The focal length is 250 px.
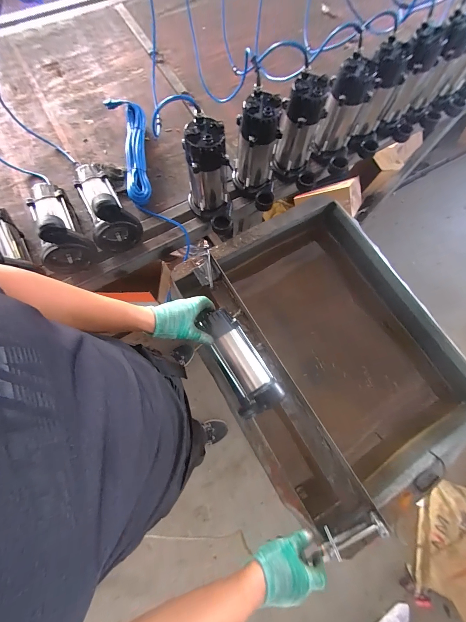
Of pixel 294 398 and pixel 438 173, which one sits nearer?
pixel 294 398

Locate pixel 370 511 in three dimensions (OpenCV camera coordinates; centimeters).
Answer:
(28.4, 41.3, 51.7)

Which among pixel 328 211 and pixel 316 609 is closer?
pixel 328 211

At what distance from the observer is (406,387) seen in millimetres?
764

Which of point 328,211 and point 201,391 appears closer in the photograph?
point 328,211

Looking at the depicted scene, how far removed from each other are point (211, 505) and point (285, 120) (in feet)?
4.924

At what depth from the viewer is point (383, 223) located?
1613mm

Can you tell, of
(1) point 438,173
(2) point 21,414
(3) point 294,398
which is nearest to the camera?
(2) point 21,414

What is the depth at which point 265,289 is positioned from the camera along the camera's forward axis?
0.821 meters

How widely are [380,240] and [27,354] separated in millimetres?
1893

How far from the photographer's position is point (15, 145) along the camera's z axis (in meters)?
0.775

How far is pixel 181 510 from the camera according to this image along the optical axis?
1.145 metres

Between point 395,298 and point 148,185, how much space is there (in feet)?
2.616

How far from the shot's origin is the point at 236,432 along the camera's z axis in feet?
4.343

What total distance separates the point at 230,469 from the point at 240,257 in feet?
3.527

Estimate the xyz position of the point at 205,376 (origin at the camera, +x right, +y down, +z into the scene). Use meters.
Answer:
(-0.148, 0.357, 1.360)

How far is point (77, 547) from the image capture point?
0.596ft

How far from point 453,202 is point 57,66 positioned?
2.146 m

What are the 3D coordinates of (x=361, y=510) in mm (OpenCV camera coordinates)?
(271, 419, 527)

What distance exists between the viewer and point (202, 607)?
0.339 metres

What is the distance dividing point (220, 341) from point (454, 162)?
6.604ft

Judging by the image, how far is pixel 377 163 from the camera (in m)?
1.321

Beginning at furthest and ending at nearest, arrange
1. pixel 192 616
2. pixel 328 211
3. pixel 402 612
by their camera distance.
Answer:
pixel 402 612
pixel 328 211
pixel 192 616
